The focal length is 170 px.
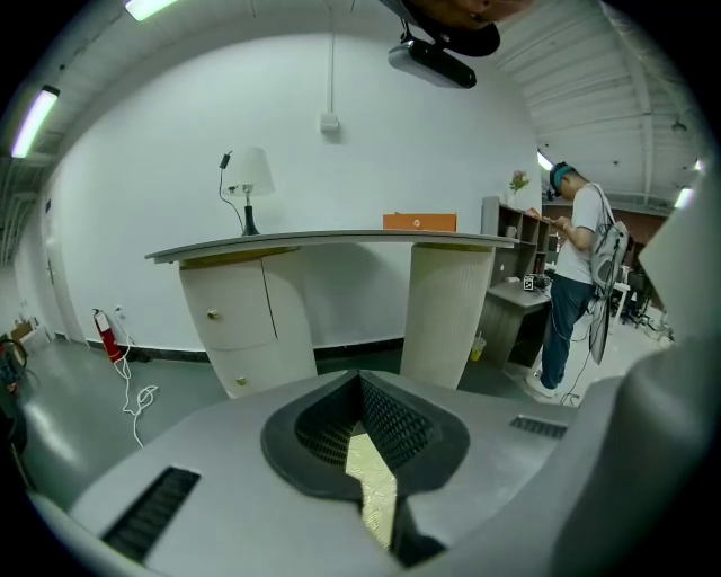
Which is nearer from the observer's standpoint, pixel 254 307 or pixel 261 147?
pixel 254 307

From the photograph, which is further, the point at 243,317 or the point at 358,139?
the point at 358,139

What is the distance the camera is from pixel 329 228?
0.834 meters

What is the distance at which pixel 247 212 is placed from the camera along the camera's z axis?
596 mm

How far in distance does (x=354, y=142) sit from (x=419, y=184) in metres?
0.418

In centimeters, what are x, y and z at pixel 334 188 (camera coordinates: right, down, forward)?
(-11.6, -50.0, 77.7)

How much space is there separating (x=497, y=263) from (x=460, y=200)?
58.2 cm

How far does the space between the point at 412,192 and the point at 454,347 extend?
0.808 meters

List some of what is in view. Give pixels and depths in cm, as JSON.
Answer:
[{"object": "lamp", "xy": [249, 174], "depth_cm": 49.5}, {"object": "white counter", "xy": [328, 239], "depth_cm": 33.5}]

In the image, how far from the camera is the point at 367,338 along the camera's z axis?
1.054m

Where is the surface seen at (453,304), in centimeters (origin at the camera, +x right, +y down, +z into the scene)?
(29.7, 5.0, 48.5)

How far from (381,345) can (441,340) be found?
59.6 cm

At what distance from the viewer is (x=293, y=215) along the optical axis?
2.562 feet

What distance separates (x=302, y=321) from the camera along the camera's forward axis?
54.8cm

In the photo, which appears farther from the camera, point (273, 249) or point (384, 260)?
point (384, 260)

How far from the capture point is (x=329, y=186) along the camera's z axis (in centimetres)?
77.0

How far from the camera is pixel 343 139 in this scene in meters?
0.702

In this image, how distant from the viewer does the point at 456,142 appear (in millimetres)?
785
